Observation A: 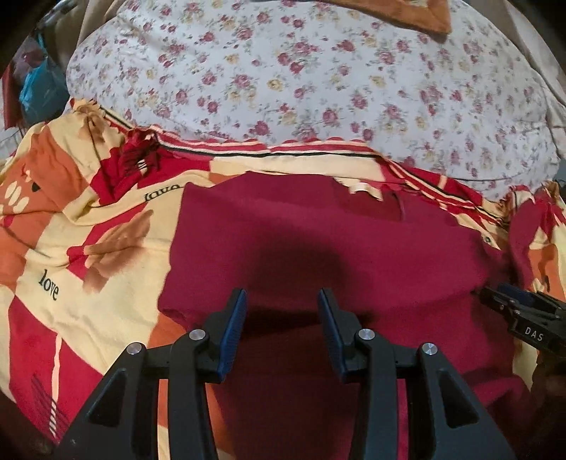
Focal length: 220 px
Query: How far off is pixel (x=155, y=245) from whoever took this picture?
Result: 18.8 centimetres
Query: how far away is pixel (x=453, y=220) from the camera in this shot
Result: 25.3 centimetres
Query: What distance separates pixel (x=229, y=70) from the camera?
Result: 28.2 centimetres
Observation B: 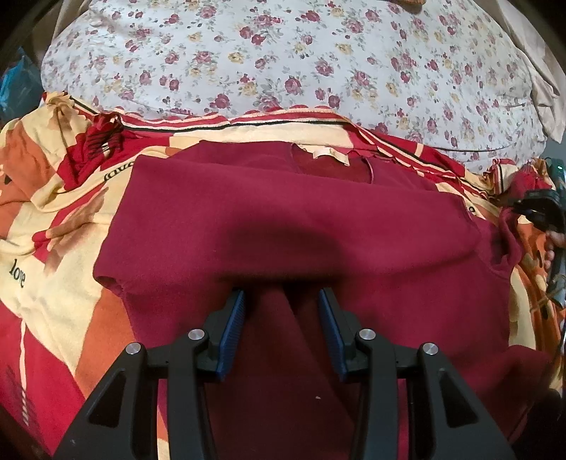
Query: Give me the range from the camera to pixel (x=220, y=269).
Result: 12.2 centimetres
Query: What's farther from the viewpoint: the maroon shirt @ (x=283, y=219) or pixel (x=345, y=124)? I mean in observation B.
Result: pixel (x=345, y=124)
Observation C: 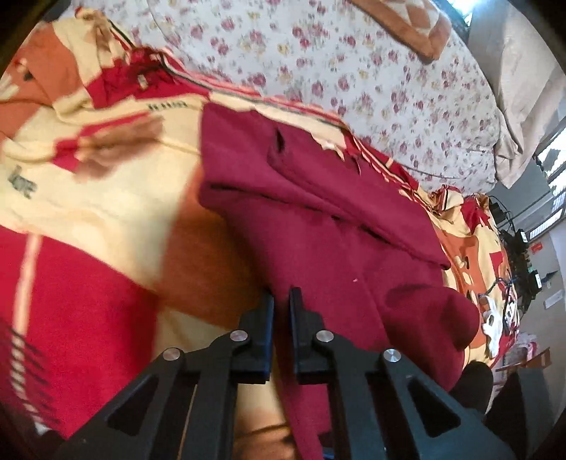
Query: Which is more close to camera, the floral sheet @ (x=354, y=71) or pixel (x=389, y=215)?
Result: pixel (x=389, y=215)
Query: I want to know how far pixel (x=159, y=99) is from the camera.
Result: 22.7 centimetres
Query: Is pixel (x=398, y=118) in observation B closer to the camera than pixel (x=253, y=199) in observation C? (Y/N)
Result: N
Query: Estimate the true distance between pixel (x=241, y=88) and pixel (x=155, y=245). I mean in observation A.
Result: 27.7 centimetres
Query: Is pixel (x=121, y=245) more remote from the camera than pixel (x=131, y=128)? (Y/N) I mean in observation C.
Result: N
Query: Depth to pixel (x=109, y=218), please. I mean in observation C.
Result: 11.4 centimetres
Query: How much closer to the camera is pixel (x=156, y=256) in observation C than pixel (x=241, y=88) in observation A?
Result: 16.4 centimetres
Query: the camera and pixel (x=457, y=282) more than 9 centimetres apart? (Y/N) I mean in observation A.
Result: Y
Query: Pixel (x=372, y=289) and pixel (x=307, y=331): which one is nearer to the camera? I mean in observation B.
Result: pixel (x=307, y=331)
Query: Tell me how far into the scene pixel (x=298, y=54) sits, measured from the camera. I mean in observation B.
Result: 24.5 centimetres
